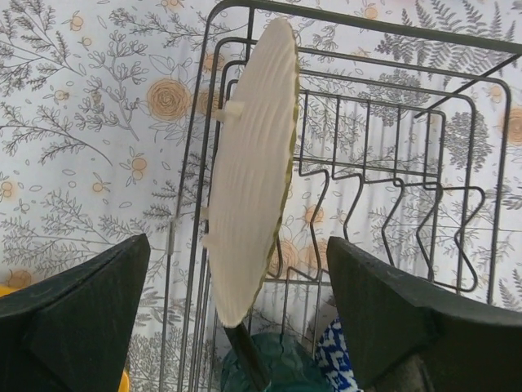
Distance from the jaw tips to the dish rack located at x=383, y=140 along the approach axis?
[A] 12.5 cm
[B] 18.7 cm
[B] 18.7 cm
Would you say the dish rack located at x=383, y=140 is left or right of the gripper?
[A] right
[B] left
[A] right
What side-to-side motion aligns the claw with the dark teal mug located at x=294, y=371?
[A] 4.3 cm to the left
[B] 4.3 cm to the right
[B] 4.3 cm to the right
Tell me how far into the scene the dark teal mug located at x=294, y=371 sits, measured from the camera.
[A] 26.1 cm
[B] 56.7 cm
[A] 26.1 cm
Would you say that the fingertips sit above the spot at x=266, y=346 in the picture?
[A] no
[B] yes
[B] yes
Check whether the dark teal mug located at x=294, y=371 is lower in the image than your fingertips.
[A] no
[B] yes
[B] yes
